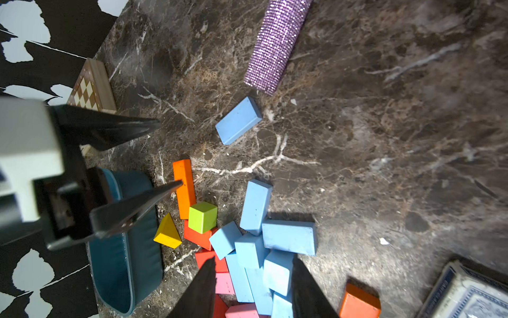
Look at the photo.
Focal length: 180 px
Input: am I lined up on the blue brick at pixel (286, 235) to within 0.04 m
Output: No
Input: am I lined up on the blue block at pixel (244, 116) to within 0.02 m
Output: No
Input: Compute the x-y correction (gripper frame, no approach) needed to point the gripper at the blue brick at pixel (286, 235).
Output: Right 0.038 m, down 0.070 m
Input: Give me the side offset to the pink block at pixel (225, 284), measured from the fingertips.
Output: Left 0.039 m
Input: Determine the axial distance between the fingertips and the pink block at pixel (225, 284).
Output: 0.093 m
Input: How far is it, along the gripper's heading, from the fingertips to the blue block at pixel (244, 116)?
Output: 0.158 m
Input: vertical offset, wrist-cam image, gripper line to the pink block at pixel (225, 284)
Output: Down 0.170 m
